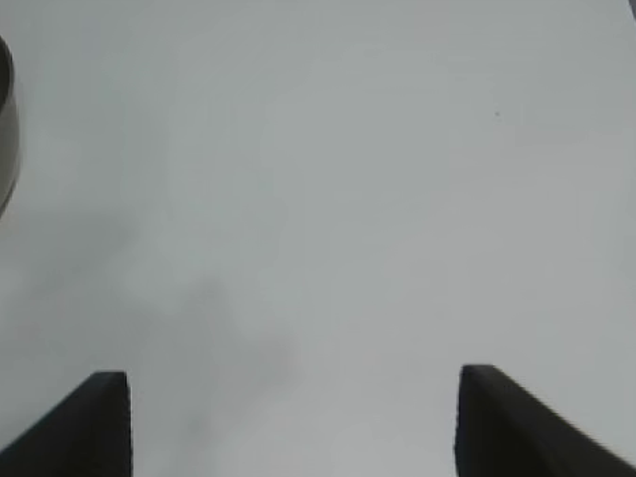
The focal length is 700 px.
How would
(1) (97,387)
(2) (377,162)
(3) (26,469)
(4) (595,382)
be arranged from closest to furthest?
(3) (26,469) < (1) (97,387) < (4) (595,382) < (2) (377,162)

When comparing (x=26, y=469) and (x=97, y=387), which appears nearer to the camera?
(x=26, y=469)

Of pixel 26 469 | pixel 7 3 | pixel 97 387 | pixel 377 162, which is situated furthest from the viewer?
pixel 7 3

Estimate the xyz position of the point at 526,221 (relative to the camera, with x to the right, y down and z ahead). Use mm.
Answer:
(132, -11, 452)

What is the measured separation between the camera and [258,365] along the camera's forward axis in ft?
1.23

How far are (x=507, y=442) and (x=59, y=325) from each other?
1.100 feet

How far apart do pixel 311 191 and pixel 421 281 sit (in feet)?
0.32

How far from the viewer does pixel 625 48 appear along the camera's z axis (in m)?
0.58

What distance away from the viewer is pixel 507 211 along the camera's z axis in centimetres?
45.7

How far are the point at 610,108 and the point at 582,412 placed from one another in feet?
0.84

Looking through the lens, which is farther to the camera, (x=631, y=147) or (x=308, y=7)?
(x=308, y=7)

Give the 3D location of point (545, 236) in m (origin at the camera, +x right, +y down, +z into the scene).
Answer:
(0.141, -0.001, 0.444)

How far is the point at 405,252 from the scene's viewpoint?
43.3 cm

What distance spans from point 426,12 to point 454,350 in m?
0.34

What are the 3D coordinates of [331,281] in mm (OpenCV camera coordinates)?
(8, 26, 415)

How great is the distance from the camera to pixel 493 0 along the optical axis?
2.051ft

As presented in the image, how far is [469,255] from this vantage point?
0.43m

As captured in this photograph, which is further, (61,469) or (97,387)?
(97,387)

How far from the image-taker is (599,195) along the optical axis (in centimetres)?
46.9

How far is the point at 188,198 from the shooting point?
0.46 meters

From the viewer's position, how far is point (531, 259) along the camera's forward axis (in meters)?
0.43

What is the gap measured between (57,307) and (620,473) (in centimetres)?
36.0

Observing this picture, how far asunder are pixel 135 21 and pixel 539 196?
1.186ft
